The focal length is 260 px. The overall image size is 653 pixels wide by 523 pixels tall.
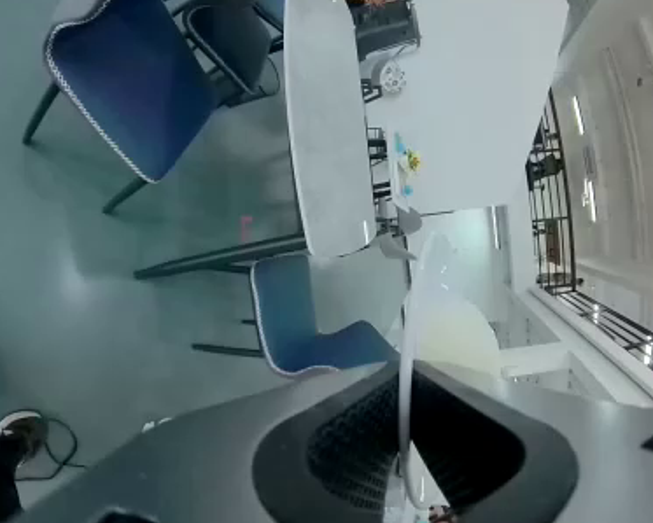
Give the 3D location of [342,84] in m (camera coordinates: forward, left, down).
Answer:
(0.871, -0.028, -0.658)

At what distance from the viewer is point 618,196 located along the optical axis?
3.62 meters

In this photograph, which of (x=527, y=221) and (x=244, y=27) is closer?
(x=244, y=27)

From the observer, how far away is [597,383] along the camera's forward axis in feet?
4.55

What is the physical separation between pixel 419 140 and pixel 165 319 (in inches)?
136.49

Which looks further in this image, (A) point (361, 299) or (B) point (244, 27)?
(A) point (361, 299)

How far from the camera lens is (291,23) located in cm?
52.2

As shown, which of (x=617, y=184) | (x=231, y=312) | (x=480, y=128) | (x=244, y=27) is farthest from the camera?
(x=617, y=184)

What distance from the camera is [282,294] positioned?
104.7cm

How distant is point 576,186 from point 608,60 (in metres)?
3.42

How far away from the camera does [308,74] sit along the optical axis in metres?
0.63

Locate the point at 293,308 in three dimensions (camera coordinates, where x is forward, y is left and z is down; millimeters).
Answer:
(1101, 136, 190)

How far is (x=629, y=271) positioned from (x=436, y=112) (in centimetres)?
568.0

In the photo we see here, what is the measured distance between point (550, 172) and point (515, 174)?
1802 mm

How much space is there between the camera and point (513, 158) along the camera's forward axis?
279.3cm

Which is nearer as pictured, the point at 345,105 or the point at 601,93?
the point at 345,105

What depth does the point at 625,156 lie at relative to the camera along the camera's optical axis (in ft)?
10.33

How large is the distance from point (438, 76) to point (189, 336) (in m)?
3.98

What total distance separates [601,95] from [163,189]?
832.3cm

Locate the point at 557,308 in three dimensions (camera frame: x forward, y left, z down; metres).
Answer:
(2.871, -3.245, 0.799)

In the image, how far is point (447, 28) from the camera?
2.68 metres

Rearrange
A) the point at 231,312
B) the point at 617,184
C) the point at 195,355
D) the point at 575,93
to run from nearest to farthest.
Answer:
1. the point at 195,355
2. the point at 231,312
3. the point at 617,184
4. the point at 575,93

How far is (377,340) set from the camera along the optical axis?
1054 mm
